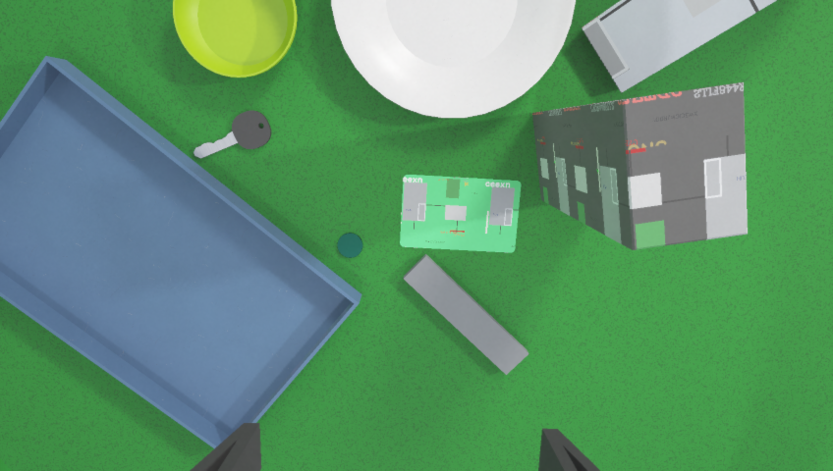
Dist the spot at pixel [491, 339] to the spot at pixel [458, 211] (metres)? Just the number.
0.101
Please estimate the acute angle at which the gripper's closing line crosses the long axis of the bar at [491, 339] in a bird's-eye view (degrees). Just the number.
43
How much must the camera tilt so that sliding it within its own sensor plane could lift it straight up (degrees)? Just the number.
79
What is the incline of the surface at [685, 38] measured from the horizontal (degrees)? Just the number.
28
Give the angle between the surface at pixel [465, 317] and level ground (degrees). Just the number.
0
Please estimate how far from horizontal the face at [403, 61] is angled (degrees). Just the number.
27
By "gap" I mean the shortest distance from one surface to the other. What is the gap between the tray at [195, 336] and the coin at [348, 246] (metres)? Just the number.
0.015
